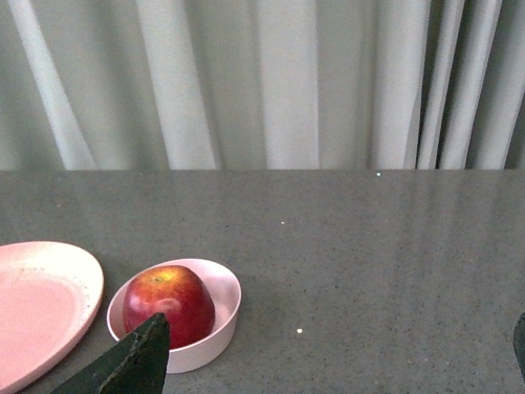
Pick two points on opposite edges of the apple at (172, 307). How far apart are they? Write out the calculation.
True size ≈ 7.8 cm
Endpoints: (123, 307), (214, 307)
Size in the image = 214 − 123 = 91 px
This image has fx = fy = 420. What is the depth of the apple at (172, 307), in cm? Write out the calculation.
Distance = focal length × true size / size in the image = 420 × 7.8 / 91 = 36.0 cm
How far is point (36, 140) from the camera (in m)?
0.735
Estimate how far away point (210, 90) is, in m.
0.669
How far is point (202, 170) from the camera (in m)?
0.729
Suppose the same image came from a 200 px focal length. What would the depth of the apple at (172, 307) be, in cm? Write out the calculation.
Distance = focal length × true size / size in the image = 200 × 7.8 / 91 = 17.1 cm
